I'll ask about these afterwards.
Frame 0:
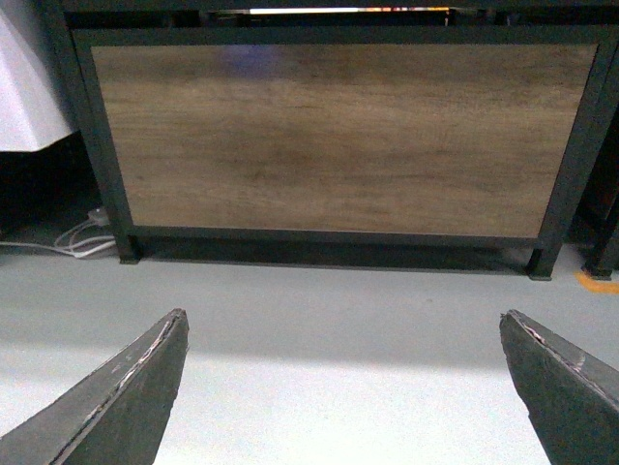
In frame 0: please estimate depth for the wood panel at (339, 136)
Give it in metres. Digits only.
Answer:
0.775
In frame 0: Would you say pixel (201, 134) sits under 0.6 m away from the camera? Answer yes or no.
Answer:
No
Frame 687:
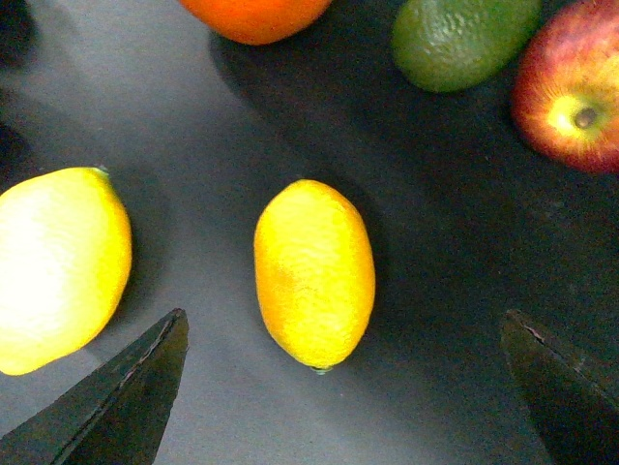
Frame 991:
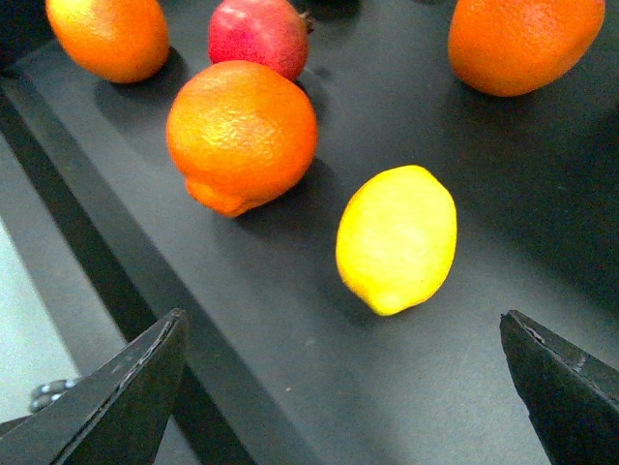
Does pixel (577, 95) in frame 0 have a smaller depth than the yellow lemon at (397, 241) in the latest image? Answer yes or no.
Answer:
No
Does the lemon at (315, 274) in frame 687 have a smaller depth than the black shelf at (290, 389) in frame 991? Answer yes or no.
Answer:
Yes
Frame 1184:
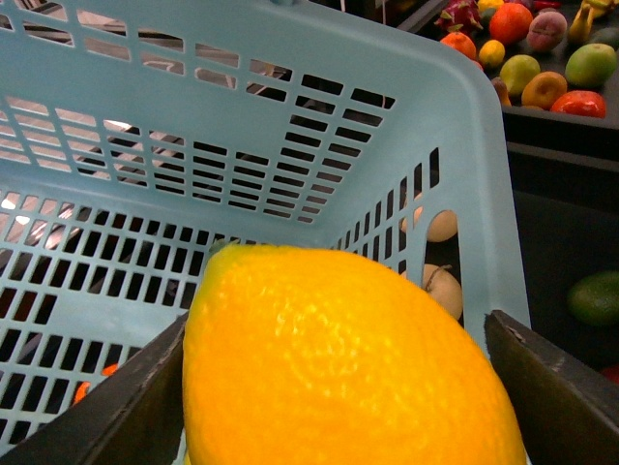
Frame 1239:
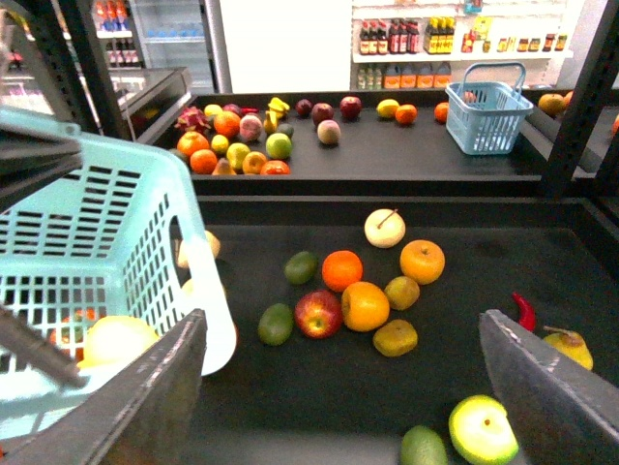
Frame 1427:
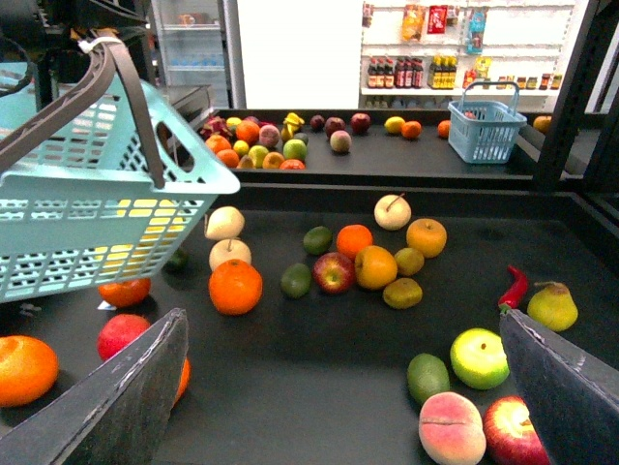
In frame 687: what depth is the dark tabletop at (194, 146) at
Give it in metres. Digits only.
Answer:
0.215
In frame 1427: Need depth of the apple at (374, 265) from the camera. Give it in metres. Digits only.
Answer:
0.732
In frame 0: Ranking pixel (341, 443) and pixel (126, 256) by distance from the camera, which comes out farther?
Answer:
pixel (126, 256)
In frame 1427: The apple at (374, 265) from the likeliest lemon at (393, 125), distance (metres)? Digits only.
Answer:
1.037
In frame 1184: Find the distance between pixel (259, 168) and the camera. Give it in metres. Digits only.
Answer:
0.274
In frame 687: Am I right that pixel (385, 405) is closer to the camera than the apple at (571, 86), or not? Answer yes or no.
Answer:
No
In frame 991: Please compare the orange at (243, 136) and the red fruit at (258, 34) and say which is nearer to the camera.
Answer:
orange
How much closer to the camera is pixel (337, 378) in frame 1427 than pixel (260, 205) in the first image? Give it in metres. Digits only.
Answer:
0.295
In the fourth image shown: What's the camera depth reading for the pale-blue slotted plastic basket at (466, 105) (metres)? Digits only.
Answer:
0.193
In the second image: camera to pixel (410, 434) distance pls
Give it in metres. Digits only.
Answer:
0.184
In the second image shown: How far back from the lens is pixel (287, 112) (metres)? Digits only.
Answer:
0.217
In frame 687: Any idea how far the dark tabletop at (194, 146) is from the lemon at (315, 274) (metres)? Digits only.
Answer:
0.113
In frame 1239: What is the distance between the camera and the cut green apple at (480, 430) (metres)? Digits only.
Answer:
0.483
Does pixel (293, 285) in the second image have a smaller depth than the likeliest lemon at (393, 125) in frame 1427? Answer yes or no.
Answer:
Yes
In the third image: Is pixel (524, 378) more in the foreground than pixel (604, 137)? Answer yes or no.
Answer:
Yes
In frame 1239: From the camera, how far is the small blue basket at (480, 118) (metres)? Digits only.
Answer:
1.161
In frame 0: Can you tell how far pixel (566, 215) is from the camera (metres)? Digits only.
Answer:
0.839
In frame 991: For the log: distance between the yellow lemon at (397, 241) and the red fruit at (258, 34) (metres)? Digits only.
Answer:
0.199
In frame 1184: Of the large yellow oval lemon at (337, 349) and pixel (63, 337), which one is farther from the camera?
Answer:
pixel (63, 337)
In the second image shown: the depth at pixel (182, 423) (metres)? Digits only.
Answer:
0.187
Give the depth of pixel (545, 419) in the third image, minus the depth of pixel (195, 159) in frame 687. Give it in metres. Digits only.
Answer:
-0.129
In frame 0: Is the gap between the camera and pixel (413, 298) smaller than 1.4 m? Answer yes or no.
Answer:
Yes
